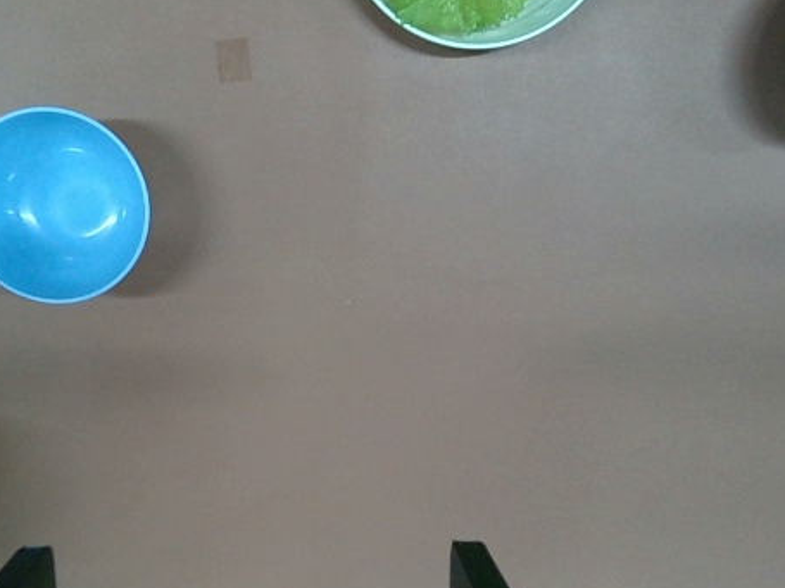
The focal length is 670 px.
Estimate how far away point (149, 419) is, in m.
0.553
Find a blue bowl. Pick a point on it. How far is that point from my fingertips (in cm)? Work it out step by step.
Where the fingertips would meet: pixel (256, 556), depth ≈ 16.4 cm
Blue bowl: pixel (49, 192), depth ≈ 50.3 cm
Ahead = object depth - fingertip depth = 50.3 - 16.4 = 33.9 cm
Right of the fingertips ≈ -17.8 cm
Down from the fingertips ≈ -14.7 cm
Straight-line distance = √(ahead² + right² + down²) = √(33.9² + (-17.8)² + (-14.7)²) = 41.0 cm
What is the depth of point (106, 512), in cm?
57.3
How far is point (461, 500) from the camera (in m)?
0.572
